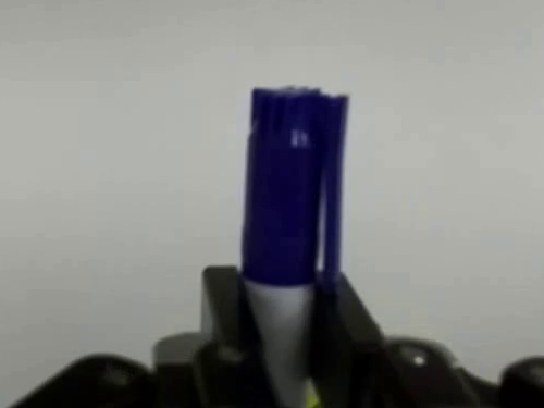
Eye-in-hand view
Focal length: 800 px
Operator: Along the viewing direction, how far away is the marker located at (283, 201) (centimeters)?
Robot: 15.5 centimeters
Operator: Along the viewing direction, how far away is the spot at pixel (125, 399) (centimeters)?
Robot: 11.2 centimeters
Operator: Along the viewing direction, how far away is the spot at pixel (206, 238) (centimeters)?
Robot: 39.5 centimeters
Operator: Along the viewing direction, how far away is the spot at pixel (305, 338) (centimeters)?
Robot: 16.0 centimeters
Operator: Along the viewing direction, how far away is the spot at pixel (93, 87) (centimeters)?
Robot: 38.8 centimeters
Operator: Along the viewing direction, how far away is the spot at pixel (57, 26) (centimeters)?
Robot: 38.5 centimeters
